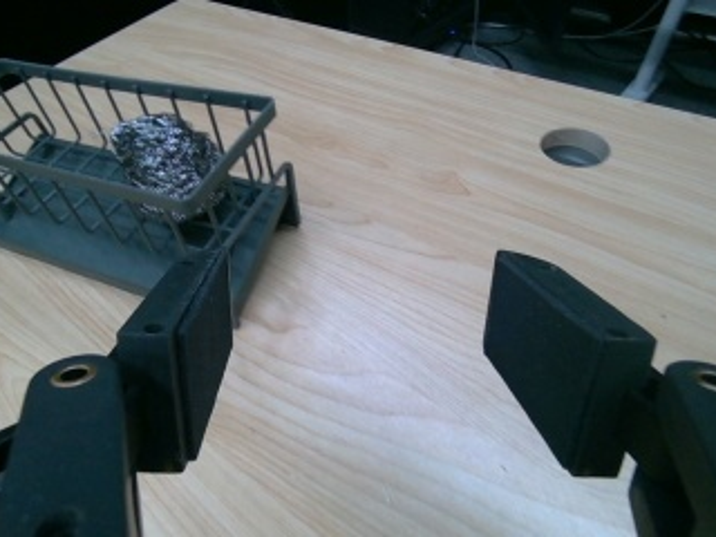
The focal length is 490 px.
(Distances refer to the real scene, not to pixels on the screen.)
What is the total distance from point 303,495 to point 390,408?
0.203ft

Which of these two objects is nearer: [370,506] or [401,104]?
[370,506]

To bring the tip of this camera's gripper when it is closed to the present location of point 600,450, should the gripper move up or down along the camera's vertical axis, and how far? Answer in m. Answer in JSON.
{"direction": "down", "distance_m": 0.021}

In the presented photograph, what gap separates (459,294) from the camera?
0.303 metres

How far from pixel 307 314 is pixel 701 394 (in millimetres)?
245

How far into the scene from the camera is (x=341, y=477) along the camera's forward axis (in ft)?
0.774

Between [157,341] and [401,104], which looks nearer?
[157,341]

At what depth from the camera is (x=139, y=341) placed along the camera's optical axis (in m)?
0.066

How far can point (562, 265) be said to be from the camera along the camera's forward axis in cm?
31.4

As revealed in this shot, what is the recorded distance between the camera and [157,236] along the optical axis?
1.019ft

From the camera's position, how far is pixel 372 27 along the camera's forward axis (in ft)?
4.885

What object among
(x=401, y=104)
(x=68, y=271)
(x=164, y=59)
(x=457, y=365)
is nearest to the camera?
(x=457, y=365)

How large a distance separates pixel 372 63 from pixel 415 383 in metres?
0.353

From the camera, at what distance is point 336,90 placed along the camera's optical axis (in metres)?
0.464

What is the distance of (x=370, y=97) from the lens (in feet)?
1.485

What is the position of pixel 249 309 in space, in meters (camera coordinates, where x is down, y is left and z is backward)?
(0.026, 0.069, -0.303)

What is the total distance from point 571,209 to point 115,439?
346 millimetres

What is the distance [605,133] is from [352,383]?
29.1cm

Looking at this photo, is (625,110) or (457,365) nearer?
(457,365)

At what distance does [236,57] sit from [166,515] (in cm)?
46.1

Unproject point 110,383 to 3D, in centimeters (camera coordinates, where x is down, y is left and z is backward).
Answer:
(1.5, 3.2, -6.0)

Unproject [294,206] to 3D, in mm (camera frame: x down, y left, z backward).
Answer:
(-42, 44, -330)

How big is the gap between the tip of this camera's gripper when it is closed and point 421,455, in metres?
0.158

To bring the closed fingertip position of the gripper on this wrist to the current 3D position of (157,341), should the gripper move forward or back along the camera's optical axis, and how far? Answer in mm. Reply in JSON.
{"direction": "back", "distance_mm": 47}

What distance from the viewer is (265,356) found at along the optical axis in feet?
0.918

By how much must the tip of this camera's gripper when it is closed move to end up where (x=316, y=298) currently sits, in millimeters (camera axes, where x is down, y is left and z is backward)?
(13, 26, -193)

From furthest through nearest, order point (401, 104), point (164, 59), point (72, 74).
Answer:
point (164, 59) > point (401, 104) > point (72, 74)
